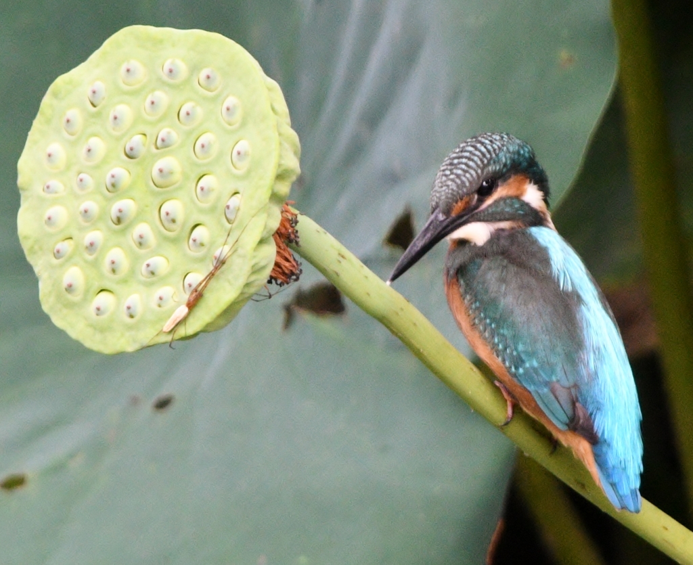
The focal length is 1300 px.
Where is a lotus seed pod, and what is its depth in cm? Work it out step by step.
Position in the image: (155, 187)
Edge pixels: (100, 350), (206, 34)
Apparent size = sqrt((206 - 100)^2 + (350 - 34)^2) = 333 px
True size: about 10.7 cm
Distance = focal length * true size / apparent size = 1300 * 10.7 / 333 = 41.8 cm
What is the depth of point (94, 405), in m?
0.585
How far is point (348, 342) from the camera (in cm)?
56.3
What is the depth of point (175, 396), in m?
0.571
